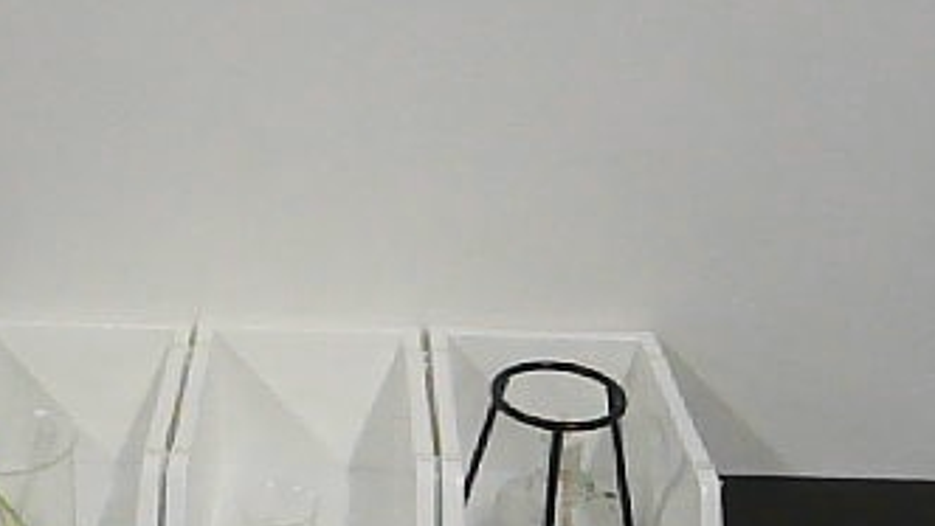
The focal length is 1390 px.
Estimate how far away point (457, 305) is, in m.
0.95
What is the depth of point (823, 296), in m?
0.94
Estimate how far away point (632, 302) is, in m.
0.94
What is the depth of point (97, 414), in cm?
98.2
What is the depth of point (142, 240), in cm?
94.1
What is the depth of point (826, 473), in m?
1.00
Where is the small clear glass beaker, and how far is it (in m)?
(280, 516), 0.928 m
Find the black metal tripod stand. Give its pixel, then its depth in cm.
(592, 417), 95.2 cm
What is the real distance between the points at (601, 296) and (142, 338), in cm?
31.5
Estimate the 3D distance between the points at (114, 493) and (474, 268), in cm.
29.3
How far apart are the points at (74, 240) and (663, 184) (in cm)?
39.3
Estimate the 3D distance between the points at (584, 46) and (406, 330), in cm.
22.2
